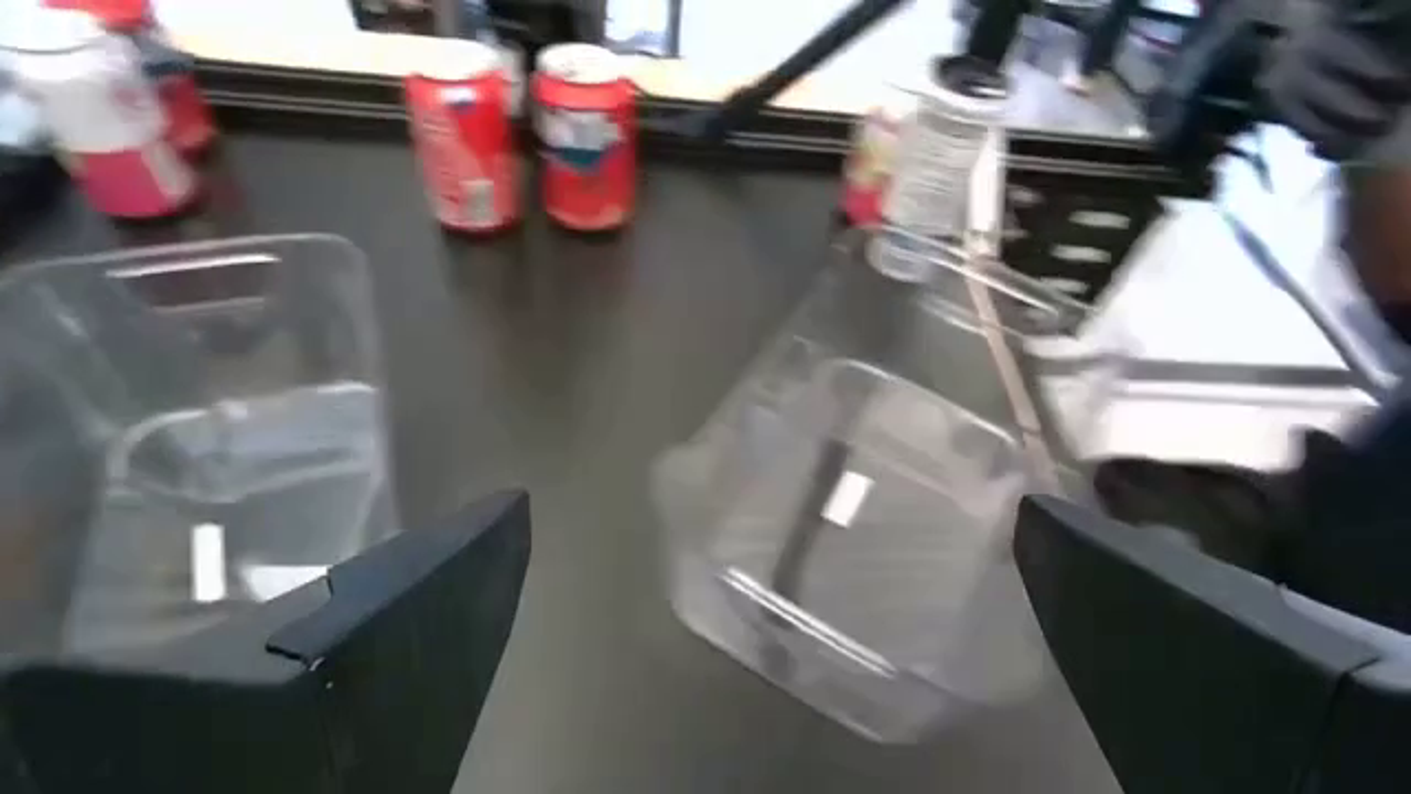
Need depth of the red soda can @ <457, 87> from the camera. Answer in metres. 0.469 metres
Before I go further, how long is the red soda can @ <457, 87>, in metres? 0.131 metres
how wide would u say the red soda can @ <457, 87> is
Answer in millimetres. 67 millimetres
